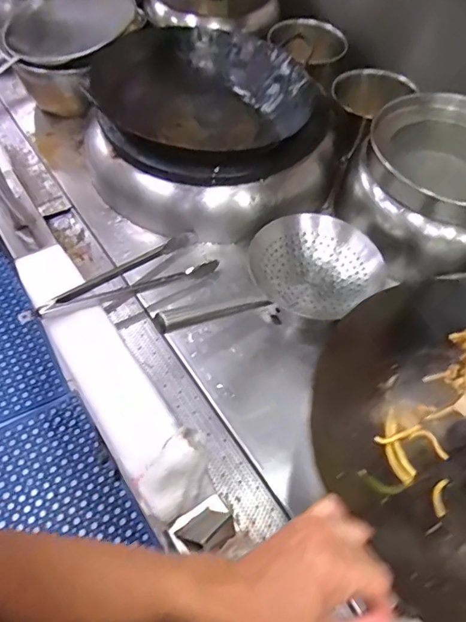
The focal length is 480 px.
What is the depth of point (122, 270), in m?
0.82
